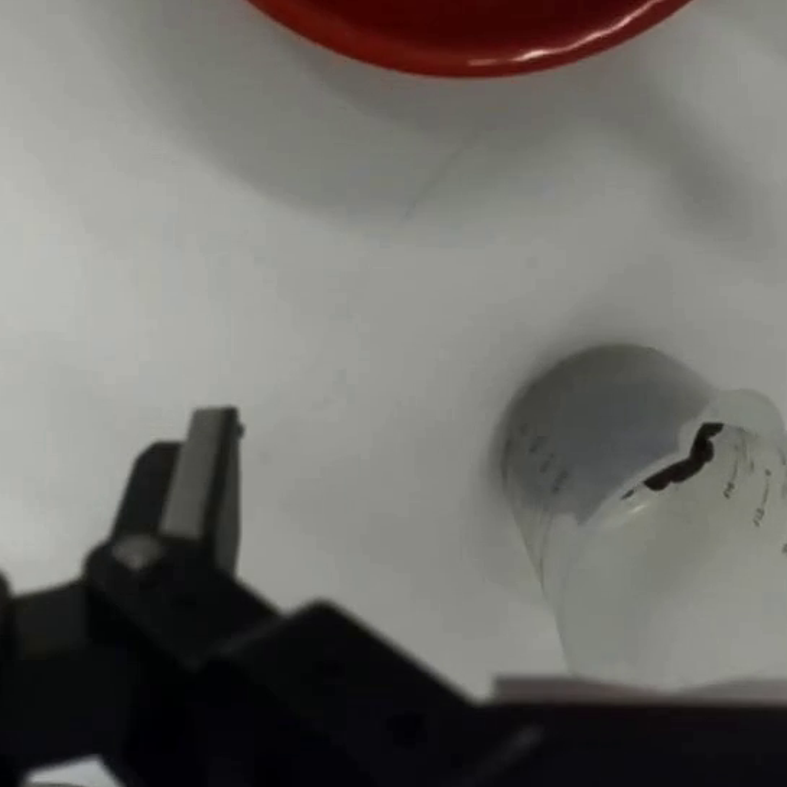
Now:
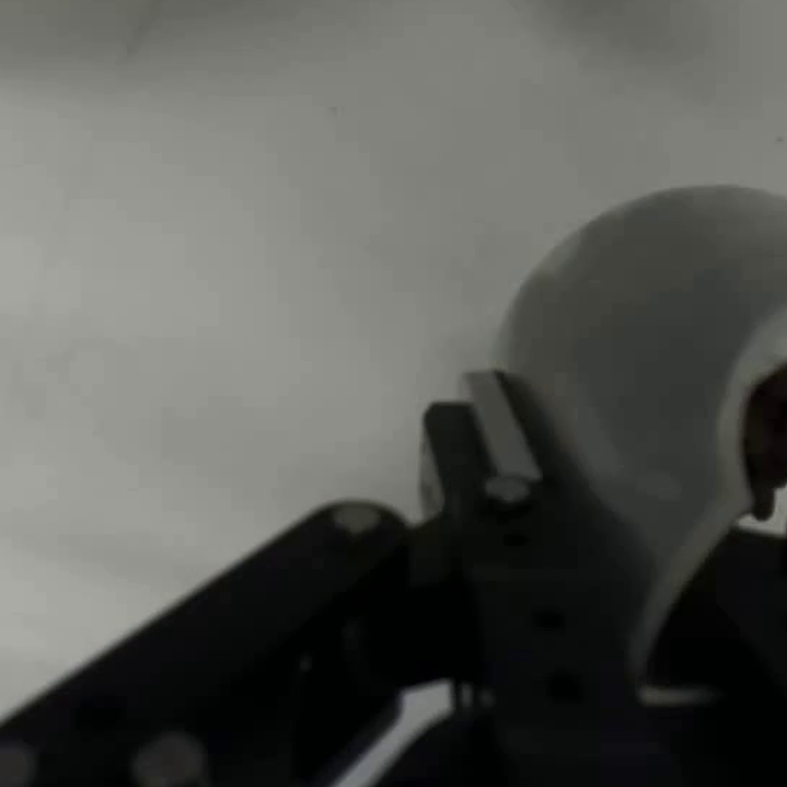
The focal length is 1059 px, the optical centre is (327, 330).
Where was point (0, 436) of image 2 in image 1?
[272, 453]
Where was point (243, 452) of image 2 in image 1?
[431, 486]
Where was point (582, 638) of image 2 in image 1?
on the gripper
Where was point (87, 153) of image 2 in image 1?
[373, 272]
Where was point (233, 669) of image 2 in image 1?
on the gripper
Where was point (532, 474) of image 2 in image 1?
on the gripper
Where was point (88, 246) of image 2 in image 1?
[360, 332]
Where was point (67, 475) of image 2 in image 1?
[310, 486]
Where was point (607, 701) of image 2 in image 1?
on the gripper
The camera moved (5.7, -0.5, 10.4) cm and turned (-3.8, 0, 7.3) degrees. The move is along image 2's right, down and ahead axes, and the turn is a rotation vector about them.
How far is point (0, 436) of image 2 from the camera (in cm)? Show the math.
In image 1: (272, 453)
Lens distortion: small
Corrected for the turn = (272, 453) rotated by (3.8, 0, -7.3) degrees = (284, 388)
Shift in x = 284 - 0 = 284 px
Pixels from centre = 284 - 327 = -43 px
Depth = (focal length * move right - pixels from centre * move ahead) / shift = (1059 * 5.7 - (-43) * 10.4) / 284 = (6036.3 - (-447.2)) / 284 = 6483.5 / 284 = 22.8 cm
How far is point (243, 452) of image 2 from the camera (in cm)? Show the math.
In image 1: (431, 486)
Lens distortion: small
Corrected for the turn = (431, 486) rotated by (3.8, 0, -7.3) degrees = (445, 401)
Shift in x = 445 - 243 = 202 px
Pixels from centre = 445 - 327 = 118 px
Depth = (focal length * move right - pixels from centre * move ahead) / shift = (1059 * 5.7 - 118 * 10.4) / 202 = (6036.3 - 1227.2) / 202 = 4809.1 / 202 = 23.8 cm
